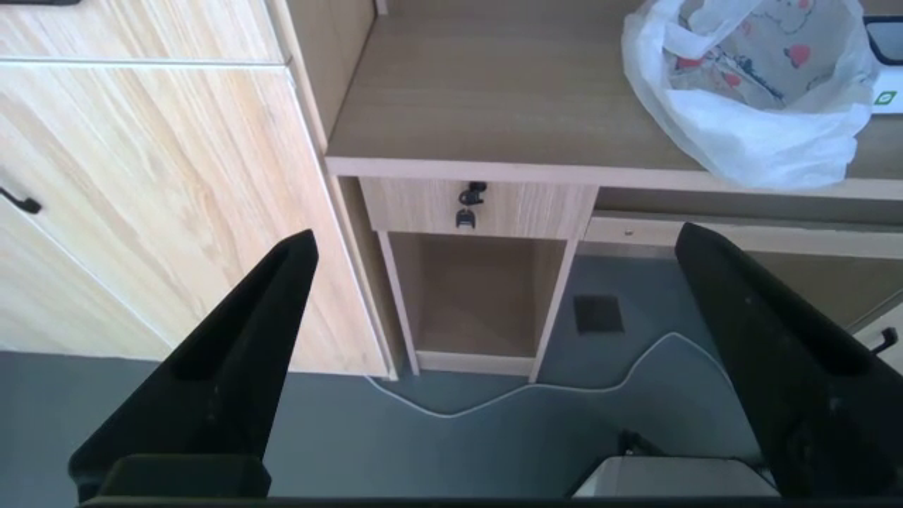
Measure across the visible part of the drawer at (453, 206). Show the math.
Physical size ≈ 29.3 cm
Opposite edges: (367, 203), (590, 213)
Size in the image = √((590 - 367)² + (213 - 203)²) = 223 px
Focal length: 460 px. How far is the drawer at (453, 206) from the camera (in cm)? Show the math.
Distance from the camera = focal length × physical size / size in the image = 460 × 29.3 / 223 = 60.4 cm
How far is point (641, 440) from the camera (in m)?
1.02
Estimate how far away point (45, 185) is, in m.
0.59
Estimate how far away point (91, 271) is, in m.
0.75
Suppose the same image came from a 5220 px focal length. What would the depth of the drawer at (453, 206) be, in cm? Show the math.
Distance from the camera = focal length × physical size / size in the image = 5220 × 29.3 / 223 = 685.9 cm
